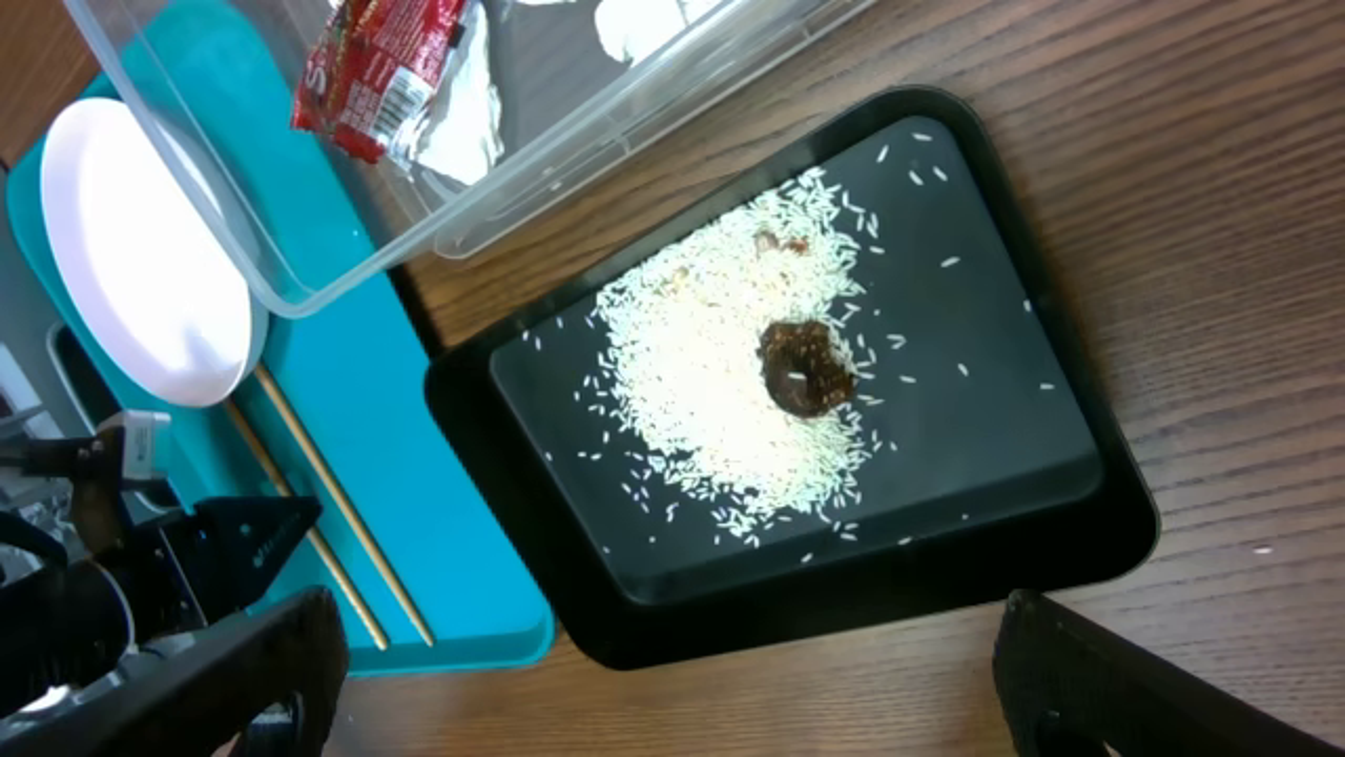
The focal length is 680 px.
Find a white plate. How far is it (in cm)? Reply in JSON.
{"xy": [171, 312], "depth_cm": 44.2}
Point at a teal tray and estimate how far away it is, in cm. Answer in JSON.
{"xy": [343, 356], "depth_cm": 40.8}
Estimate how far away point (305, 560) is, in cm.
49.7
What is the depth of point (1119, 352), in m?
0.25
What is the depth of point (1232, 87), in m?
0.21
